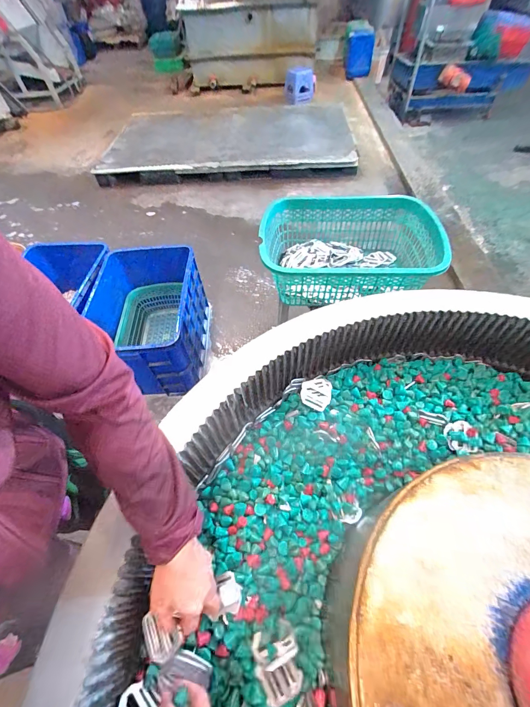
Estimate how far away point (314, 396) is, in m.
0.62
